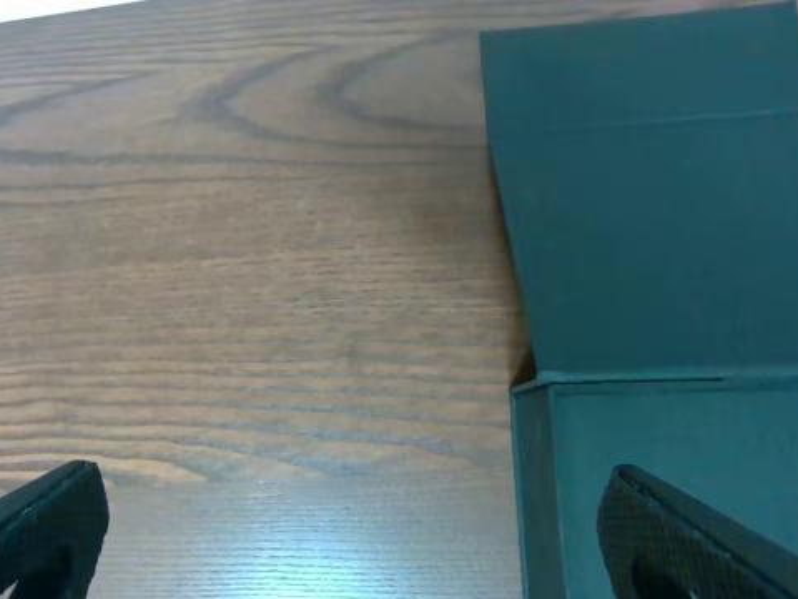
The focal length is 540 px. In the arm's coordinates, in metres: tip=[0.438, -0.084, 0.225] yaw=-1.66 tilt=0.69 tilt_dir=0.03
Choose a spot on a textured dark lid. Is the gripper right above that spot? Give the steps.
Textured dark lid: at (689, 183)
Going straight down, the gripper lands at: (385, 446)
Offset right in the picture ≈ 0.180 m
Offset up in the picture ≈ 0.150 m
Picture right, in the arm's axes = (cos(yaw), sin(yaw)) = (cos(-1.66), sin(-1.66)) = (-0.089, -0.996)
Picture up, in the arm's axes = (-sin(yaw), cos(yaw)) = (0.996, -0.089)
Move = offset right × picture right + offset up × picture up = 0.180 × (-0.089, -0.996) + 0.150 × (0.996, -0.089) = (0.133, -0.193) m
New position = tip + move = (0.438, -0.084) + (0.133, -0.193) = (0.571, -0.277) m
Distance to move = √(0.133² + (-0.193)²) = 0.234 m
Lined up (within 0.02 m)? 0.234 ≥ 0.02, so no
